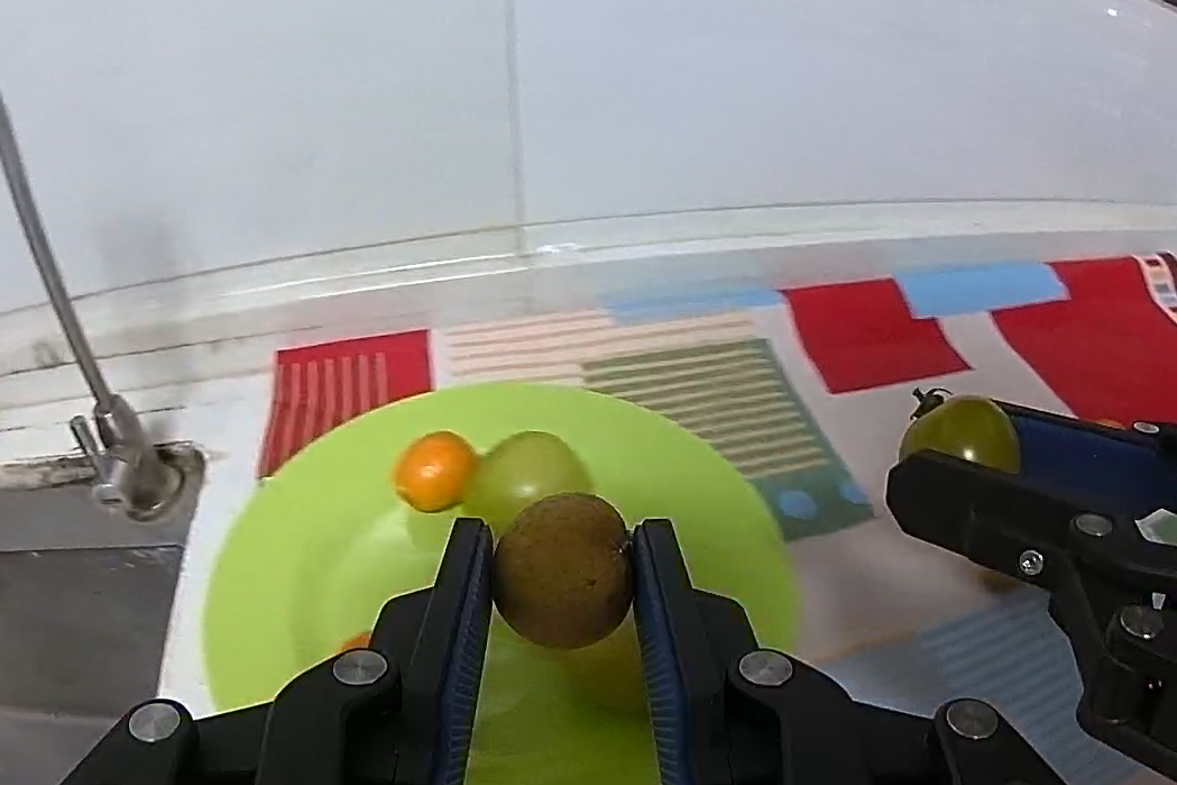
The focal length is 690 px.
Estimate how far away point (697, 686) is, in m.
0.078
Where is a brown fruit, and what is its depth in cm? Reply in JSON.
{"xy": [559, 560], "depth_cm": 10.9}
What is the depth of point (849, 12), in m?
0.329
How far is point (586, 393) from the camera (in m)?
0.322
